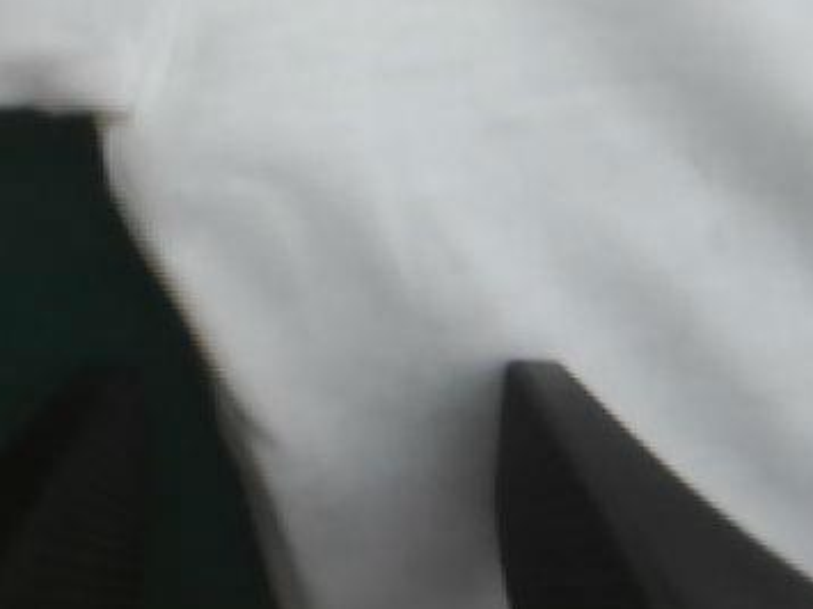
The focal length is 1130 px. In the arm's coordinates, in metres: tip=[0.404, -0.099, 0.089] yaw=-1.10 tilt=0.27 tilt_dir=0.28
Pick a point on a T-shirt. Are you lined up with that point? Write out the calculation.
T-shirt: pixel (580, 8)
Spot straight below the gripper: (332, 435)
Gap right in the picture: about 0.029 m
Gap up in the picture: about 0.046 m
Picture right, in the arm's axes = (cos(yaw), sin(yaw)) = (cos(-1.10), sin(-1.10)) = (0.454, -0.891)
Picture up, in the arm's axes = (-sin(yaw), cos(yaw)) = (0.891, 0.454)
Move = gap right * picture right + gap up * picture up = 0.029 * (0.454, -0.891) + 0.046 * (0.891, 0.454) = (0.054, -0.005) m
Target = tip + move = (0.404, -0.099) + (0.054, -0.005) = (0.458, -0.104) m
Distance to move = sqrt(0.054^2 + (-0.005)^2) = 0.054 m
Lined up (within 0.02 m)? 0.054 >= 0.02, so no
